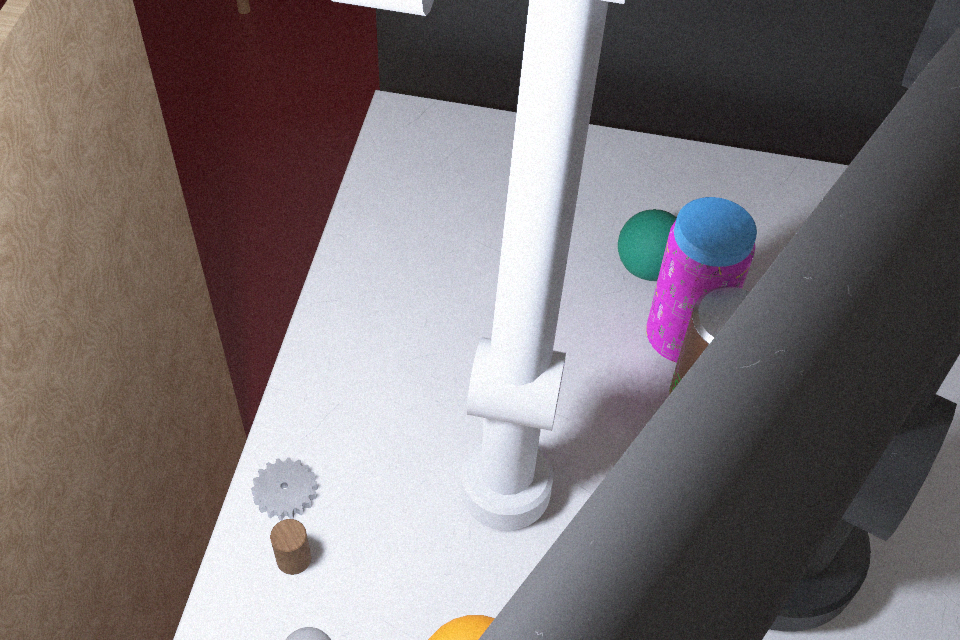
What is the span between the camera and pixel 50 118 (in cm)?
107.9

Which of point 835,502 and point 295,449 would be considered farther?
point 295,449

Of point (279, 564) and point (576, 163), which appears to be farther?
point (279, 564)

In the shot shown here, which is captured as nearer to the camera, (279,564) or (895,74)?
(279,564)

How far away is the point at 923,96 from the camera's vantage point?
50.5cm

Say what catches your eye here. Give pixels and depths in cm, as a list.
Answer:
- jar [698, 266]: 91.9 cm
- gear [288, 497]: 92.6 cm

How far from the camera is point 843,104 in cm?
118.8

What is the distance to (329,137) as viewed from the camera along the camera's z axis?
246.9cm

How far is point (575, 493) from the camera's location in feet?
3.108

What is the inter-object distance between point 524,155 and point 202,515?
124.8 centimetres

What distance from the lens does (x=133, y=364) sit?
54.59 inches

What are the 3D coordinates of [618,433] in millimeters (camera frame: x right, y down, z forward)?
(119, 97, 983)

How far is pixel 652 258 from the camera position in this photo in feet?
3.400

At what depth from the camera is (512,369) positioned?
779 millimetres

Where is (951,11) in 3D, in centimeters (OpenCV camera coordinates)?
(22.1, -14.5, 53.8)

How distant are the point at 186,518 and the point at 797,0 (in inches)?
44.11

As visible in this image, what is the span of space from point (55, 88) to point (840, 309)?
0.865 m

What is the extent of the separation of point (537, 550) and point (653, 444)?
20.43 inches
